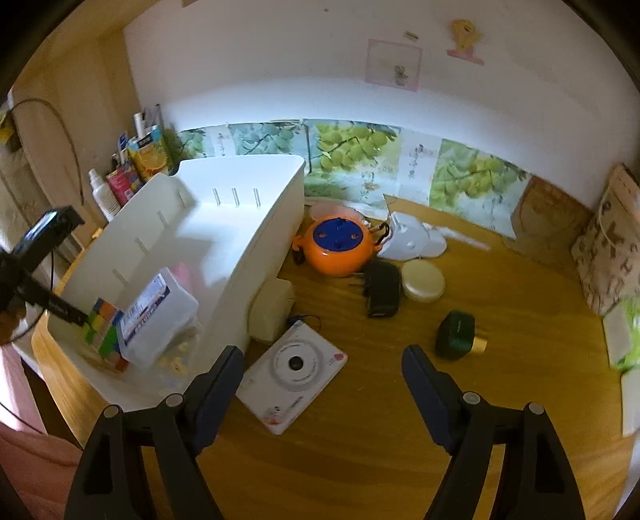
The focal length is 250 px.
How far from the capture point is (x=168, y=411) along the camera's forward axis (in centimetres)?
6.1

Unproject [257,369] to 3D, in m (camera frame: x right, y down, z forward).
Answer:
(-0.056, 0.075, 0.196)

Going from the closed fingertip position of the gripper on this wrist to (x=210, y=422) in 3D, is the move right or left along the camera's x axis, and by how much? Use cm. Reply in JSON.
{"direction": "left", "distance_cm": 4.0}

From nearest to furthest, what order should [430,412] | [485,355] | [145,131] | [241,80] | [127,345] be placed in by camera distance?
[430,412] → [127,345] → [485,355] → [241,80] → [145,131]

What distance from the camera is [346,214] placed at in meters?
0.315

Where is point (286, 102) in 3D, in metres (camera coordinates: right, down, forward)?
(-0.060, -0.285, 0.314)

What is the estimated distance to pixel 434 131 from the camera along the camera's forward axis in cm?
28.2

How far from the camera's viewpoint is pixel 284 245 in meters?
0.268

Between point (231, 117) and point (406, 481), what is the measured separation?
1.859 ft

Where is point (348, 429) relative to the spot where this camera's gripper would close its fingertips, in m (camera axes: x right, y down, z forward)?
(0.019, 0.088, 0.053)

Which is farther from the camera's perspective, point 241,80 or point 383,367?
point 241,80

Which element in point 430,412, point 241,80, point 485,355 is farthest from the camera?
point 241,80

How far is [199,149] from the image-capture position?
0.433 metres

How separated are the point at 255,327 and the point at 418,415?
165mm

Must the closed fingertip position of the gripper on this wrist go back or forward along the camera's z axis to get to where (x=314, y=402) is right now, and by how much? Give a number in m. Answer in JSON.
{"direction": "forward", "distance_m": 0.068}

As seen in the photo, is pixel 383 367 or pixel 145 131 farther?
pixel 145 131

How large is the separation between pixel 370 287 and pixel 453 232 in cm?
17.7

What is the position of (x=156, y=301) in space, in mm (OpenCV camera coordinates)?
(-148, 18, 181)

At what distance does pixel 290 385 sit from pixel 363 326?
92 millimetres

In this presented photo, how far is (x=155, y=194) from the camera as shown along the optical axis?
304mm

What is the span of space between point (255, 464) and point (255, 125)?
47.5 cm

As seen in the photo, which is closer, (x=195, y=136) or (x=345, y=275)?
(x=345, y=275)

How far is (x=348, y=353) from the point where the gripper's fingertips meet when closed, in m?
0.101

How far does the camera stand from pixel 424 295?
0.789 feet

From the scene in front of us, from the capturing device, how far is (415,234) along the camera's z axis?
25.3cm

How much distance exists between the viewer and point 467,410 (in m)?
0.062

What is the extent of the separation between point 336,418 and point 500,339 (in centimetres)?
19.4
